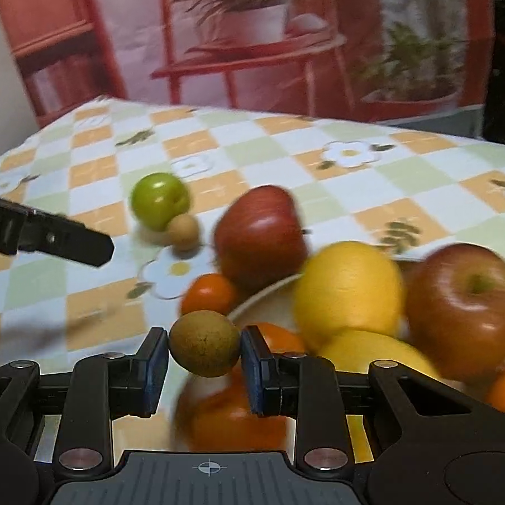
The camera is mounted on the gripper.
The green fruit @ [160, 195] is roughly four centimetres across.
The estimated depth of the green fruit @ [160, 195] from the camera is thirty-one centimetres.
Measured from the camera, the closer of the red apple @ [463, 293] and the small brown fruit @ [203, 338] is the small brown fruit.
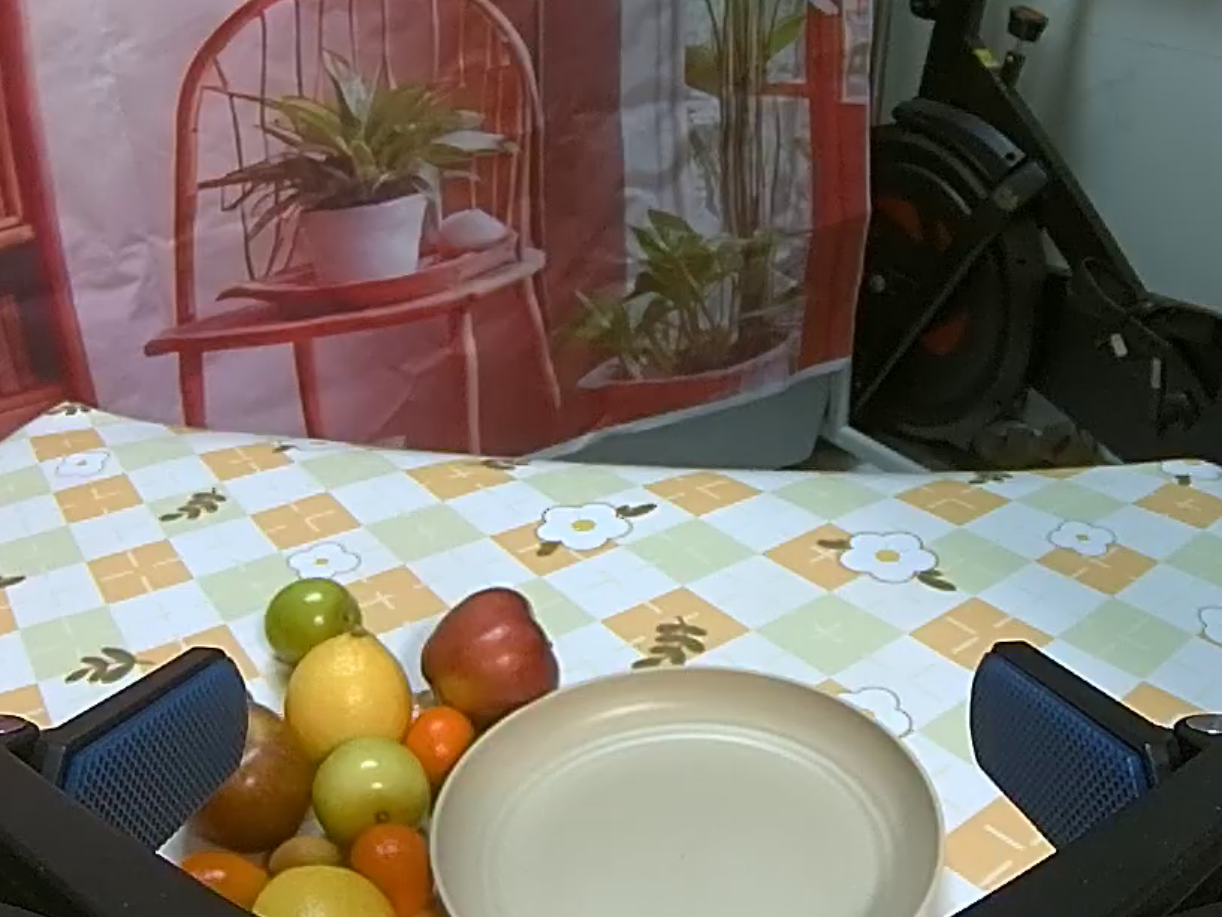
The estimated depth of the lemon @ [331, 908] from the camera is thirty-four centimetres.
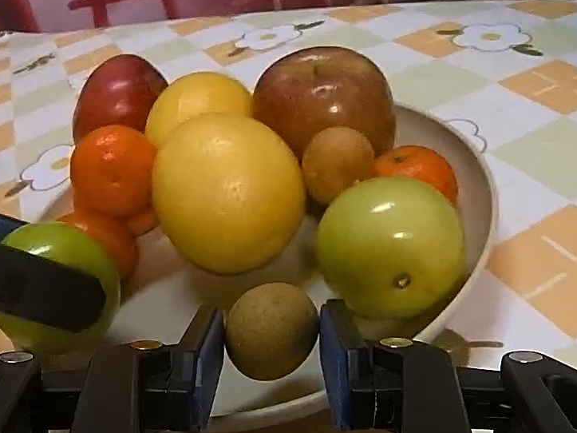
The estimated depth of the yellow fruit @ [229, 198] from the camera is twenty centimetres.
